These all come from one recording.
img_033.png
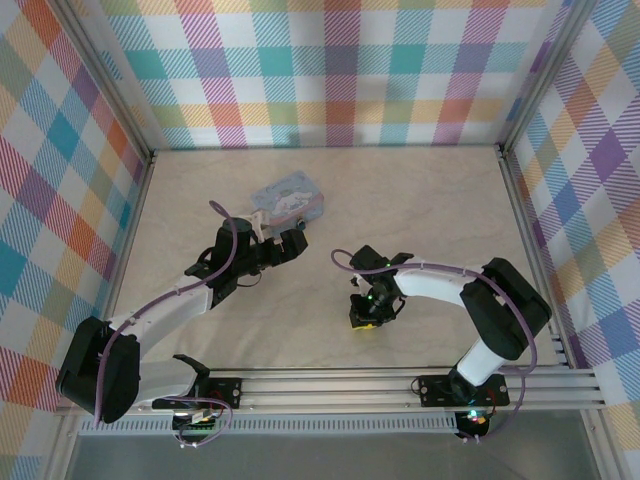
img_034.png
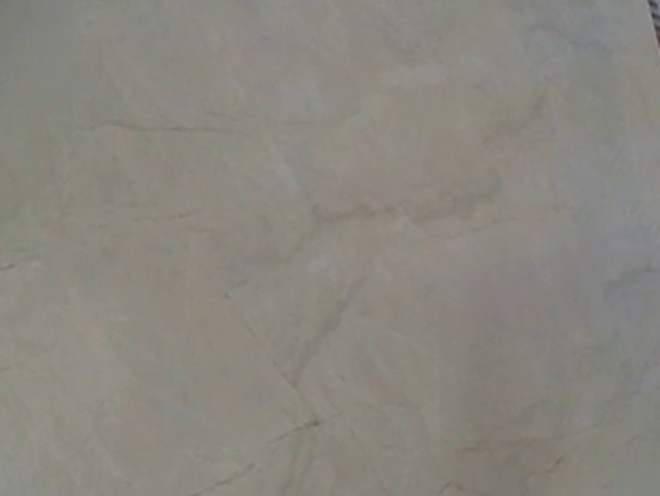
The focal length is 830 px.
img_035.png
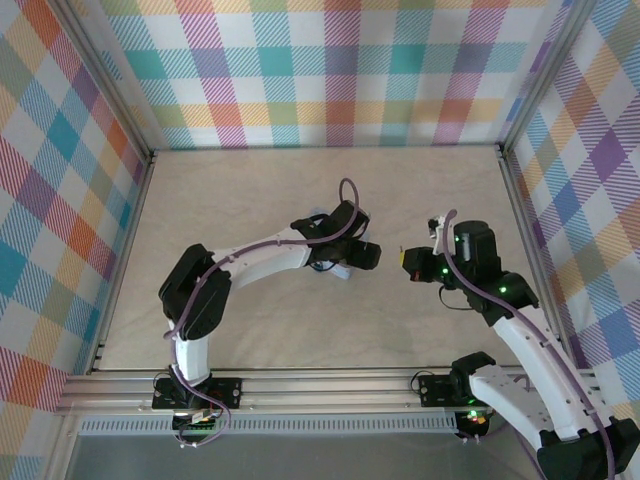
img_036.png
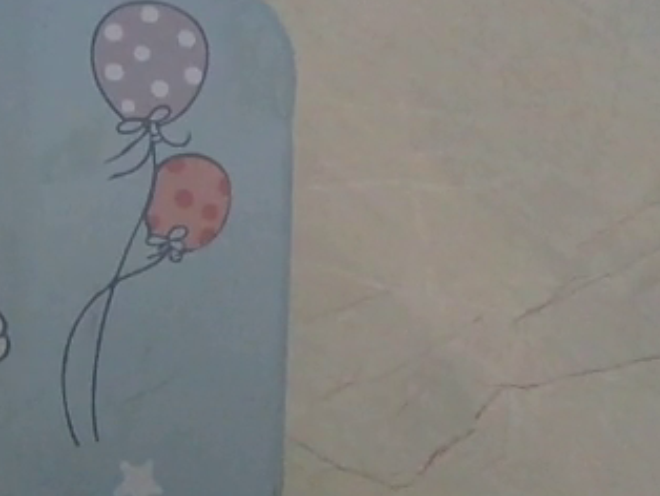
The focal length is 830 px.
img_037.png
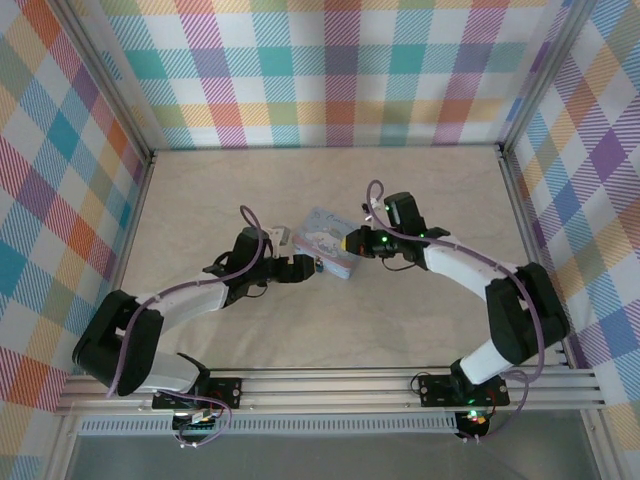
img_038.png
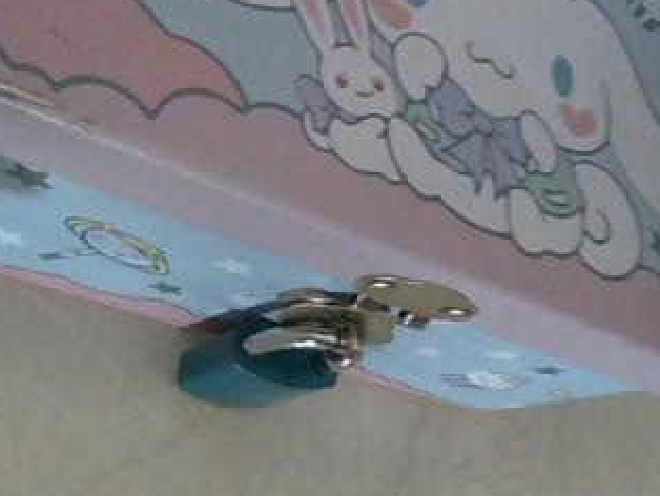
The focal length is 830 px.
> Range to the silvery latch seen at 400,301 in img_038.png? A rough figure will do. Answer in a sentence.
The silvery latch seen at 400,301 in img_038.png is at a depth of 13 cm.
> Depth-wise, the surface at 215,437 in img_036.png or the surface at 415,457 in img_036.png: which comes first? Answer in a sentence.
Of the surface at 215,437 in img_036.png and the surface at 415,457 in img_036.png, the camera is closer to the surface at 215,437 in img_036.png.
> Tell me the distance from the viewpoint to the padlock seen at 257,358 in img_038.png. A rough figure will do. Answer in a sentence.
The padlock seen at 257,358 in img_038.png is at a depth of 16 cm.
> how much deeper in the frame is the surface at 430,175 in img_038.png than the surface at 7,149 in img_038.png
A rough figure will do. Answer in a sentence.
The surface at 430,175 in img_038.png is more remote from the camera than the surface at 7,149 in img_038.png by 2 cm.
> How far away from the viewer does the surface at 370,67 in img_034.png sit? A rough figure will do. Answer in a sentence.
The surface at 370,67 in img_034.png appears at a camera distance of 38 cm.
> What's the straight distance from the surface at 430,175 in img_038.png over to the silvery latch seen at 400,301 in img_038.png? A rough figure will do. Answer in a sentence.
The straight-line distance between the surface at 430,175 in img_038.png and the silvery latch seen at 400,301 in img_038.png is 2 cm.
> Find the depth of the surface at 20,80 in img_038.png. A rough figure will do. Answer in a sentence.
The surface at 20,80 in img_038.png has a depth from the camera of 9 cm.
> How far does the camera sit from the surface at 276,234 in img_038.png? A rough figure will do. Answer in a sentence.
From the lens, the surface at 276,234 in img_038.png is about 12 cm away.
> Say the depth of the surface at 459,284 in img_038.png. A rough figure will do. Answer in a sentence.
The estimated depth of the surface at 459,284 in img_038.png from the camera is 13 cm.
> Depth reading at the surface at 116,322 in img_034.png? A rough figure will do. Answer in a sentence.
Seen from the camera, the surface at 116,322 in img_034.png lies at a depth of 25 cm.
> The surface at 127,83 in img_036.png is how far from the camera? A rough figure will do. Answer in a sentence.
The estimated depth of the surface at 127,83 in img_036.png from the camera is 11 cm.
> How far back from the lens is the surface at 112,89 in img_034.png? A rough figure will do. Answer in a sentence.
The distance from the camera to the surface at 112,89 in img_034.png is 27 cm.
